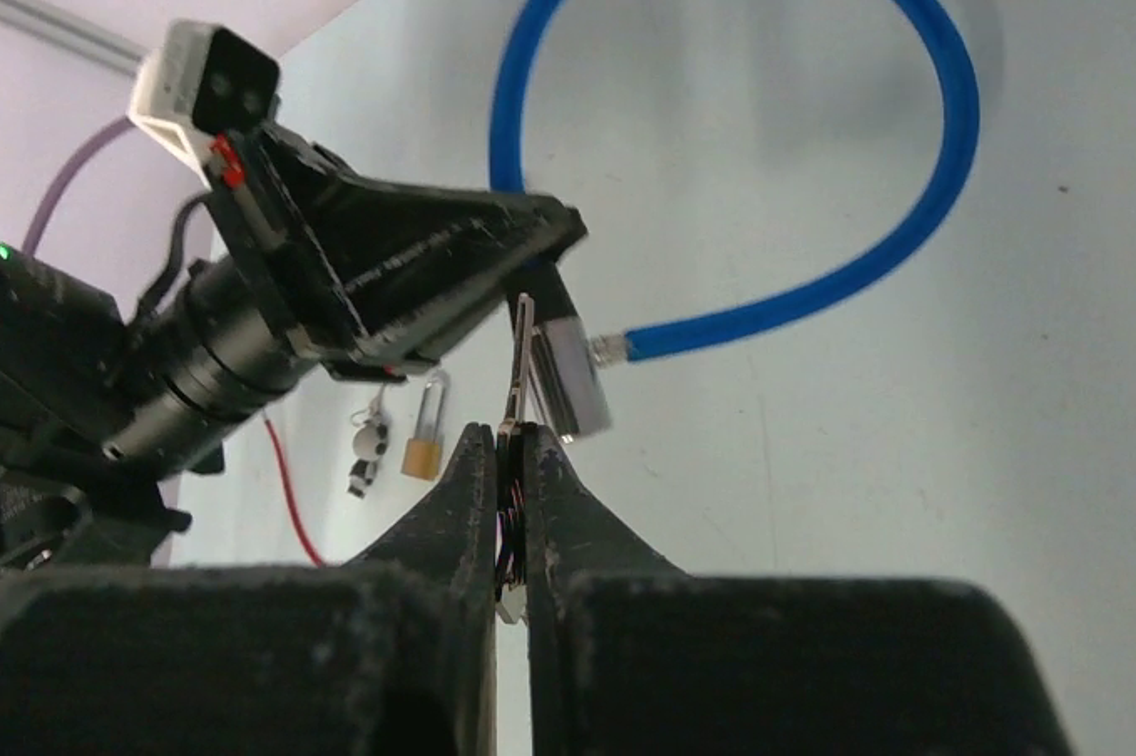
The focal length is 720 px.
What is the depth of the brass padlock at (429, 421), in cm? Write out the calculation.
Real size: about 7.8 cm
Endpoints: (419, 477), (440, 370)
Size in pixels = sqrt((440 - 419)^2 + (477 - 370)^2) = 109 px
Depth = focal length * real size / size in pixels = 720 * 7.8 / 109 = 51.5 cm
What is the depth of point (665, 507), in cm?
38.2
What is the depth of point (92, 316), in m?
0.257
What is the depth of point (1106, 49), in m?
0.284
